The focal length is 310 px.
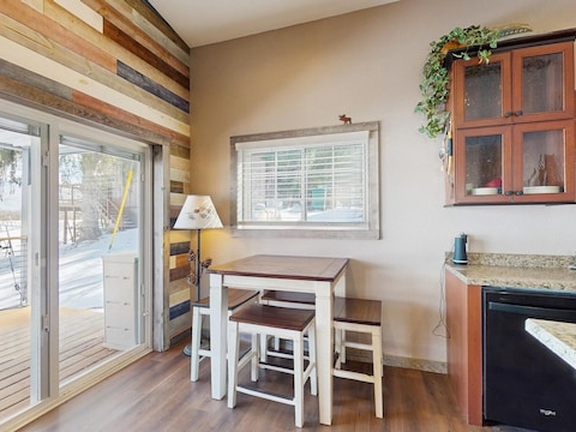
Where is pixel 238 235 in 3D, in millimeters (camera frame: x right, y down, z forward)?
(-510, 203, 3144)

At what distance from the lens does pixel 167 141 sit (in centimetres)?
298

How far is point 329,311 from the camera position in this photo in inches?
75.7

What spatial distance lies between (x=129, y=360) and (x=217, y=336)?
111 cm

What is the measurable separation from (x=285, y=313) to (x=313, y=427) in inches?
27.1

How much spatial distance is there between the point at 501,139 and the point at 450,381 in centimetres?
181

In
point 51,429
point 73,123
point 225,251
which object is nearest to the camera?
point 51,429

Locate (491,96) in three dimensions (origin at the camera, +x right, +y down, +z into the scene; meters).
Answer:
(1.39, -0.82, 2.15)

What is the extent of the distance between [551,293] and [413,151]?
1373 millimetres

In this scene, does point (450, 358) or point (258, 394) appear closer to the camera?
point (258, 394)

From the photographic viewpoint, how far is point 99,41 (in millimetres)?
2272

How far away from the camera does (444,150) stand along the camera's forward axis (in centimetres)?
240

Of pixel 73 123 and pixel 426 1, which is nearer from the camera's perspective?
pixel 73 123

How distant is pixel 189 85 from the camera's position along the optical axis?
3.34 m

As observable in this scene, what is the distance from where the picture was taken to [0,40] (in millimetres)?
1670

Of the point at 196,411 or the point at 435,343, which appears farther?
the point at 435,343

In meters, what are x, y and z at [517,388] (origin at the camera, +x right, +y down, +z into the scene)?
(1.33, 1.00, 1.81)

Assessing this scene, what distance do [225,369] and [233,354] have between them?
0.22m

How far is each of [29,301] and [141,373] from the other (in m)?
1.01

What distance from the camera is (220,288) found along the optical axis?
212 centimetres

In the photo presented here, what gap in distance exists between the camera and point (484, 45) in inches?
83.1

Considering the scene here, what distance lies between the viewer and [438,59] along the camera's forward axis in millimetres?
2320

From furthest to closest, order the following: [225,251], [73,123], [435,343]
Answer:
[225,251] > [435,343] > [73,123]
